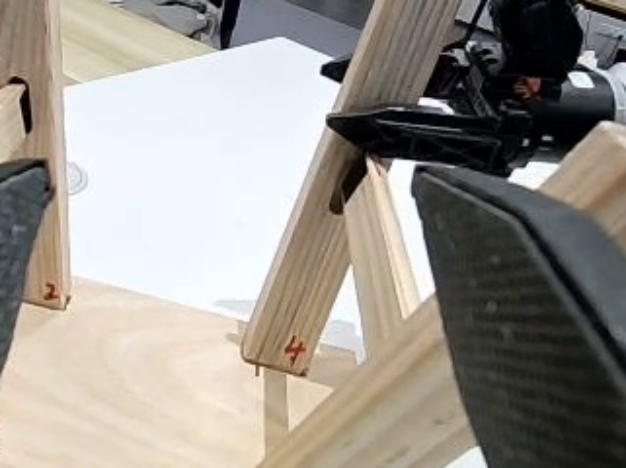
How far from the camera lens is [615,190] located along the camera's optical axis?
9.9 cm

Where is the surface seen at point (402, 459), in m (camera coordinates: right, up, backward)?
(0.024, -0.061, -0.176)

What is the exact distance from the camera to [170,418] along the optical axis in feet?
0.897

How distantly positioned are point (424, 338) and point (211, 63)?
2.349 ft

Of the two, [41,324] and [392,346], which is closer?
[392,346]

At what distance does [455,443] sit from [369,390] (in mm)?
25

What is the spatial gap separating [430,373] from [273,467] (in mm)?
90

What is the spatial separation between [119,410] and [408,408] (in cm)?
15.7

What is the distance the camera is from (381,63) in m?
0.272

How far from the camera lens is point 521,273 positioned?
2.81 inches

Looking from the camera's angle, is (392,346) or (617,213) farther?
(392,346)

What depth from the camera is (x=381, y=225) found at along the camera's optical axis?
0.715ft

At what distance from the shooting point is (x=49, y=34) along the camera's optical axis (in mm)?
216

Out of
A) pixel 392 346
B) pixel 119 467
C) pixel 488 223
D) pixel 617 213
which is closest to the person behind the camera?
pixel 488 223

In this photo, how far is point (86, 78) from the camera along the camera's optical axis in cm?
63.9

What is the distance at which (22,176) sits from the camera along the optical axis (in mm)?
85

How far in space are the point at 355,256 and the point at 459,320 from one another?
13.6 cm

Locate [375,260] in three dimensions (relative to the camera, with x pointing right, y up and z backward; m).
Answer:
(0.021, -0.008, -0.207)

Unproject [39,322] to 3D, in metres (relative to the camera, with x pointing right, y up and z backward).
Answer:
(-0.136, -0.045, -0.287)

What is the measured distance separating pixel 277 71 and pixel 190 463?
684 mm

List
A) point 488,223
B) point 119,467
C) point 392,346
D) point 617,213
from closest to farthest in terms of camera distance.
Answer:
point 488,223 → point 617,213 → point 392,346 → point 119,467

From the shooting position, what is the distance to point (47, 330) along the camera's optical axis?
0.938 ft
